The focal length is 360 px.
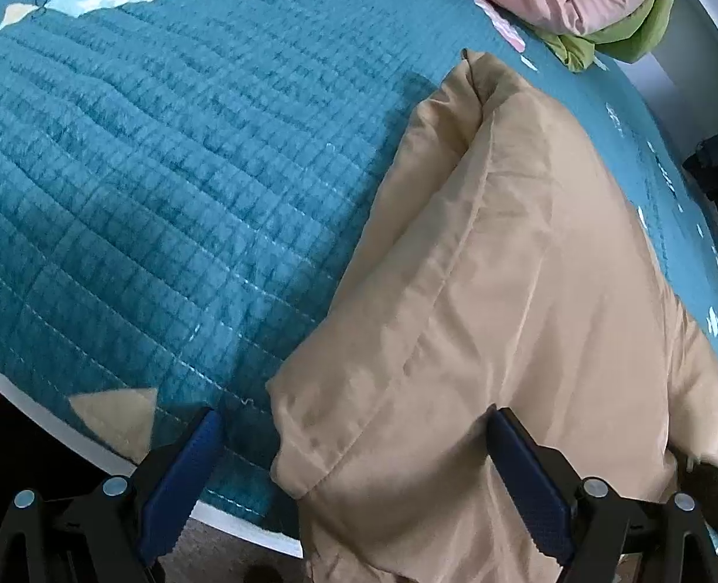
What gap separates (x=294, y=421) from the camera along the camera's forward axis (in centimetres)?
9.5

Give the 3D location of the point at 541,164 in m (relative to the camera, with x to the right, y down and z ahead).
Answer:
(0.072, -0.051, 0.123)

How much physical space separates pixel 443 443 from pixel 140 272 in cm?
11.7

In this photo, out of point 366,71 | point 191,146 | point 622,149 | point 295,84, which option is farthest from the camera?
point 622,149

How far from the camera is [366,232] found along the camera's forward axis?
0.149 metres

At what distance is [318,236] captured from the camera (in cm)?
14.4

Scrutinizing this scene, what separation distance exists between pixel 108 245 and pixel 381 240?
0.350 feet

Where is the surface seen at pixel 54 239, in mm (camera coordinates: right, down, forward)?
(-112, -22, 96)

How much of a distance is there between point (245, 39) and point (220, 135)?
79 mm

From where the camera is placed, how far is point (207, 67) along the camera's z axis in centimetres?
14.3

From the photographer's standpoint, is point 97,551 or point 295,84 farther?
point 295,84

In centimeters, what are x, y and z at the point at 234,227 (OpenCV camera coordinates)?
(-4.7, -2.5, 12.9)

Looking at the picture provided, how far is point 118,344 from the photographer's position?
0.332 feet

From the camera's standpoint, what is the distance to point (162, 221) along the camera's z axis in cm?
11.7

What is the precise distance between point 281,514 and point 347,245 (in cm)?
10.9

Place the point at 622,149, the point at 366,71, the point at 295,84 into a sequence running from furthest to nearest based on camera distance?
the point at 622,149 > the point at 366,71 > the point at 295,84

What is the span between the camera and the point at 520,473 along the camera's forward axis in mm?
83

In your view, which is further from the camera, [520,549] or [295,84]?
[295,84]

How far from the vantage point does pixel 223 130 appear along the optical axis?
0.452 ft

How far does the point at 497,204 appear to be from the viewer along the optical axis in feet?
0.381

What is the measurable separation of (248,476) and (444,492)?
0.067m

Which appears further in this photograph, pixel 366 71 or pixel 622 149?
pixel 622 149

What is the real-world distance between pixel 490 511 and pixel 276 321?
103 millimetres
